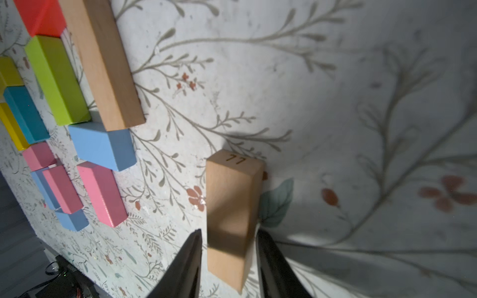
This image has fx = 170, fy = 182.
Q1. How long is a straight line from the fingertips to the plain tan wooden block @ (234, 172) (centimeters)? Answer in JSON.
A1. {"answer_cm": 4.6}

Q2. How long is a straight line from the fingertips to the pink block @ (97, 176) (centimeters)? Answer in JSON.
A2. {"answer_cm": 13.3}

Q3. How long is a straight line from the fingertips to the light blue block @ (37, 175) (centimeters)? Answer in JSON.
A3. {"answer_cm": 32.0}

